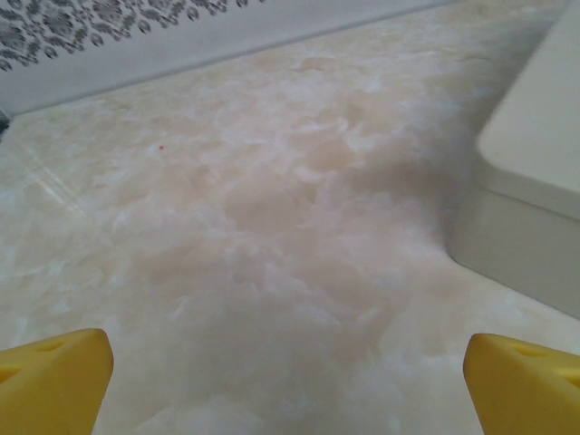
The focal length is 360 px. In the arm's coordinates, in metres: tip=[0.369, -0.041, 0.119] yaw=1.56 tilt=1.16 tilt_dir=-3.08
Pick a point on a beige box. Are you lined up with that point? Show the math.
Beige box: at (517, 231)
Where the gripper would land, going straight down: (320, 427)
Offset right in the image ≈ 0.100 m
Offset up in the image ≈ 0.069 m
Image right, in the arm's axes = (cos(yaw), sin(yaw)) = (cos(1.56), sin(1.56)) = (0.011, 1.000)
Image up, in the arm's axes = (-sin(yaw), cos(yaw)) = (-1.000, 0.011)
Move = offset right × image right + offset up × image up = 0.100 × (0.011, 1.000) + 0.069 × (-1.000, 0.011) = (-0.068, 0.101) m
Target = tip + move = (0.369, -0.041) + (-0.068, 0.101) = (0.301, 0.060) m
Length of the move = √((-0.068)² + 0.101²) = 0.122 m
Lined up (within 0.02 m)? 0.122 ≥ 0.02, so no
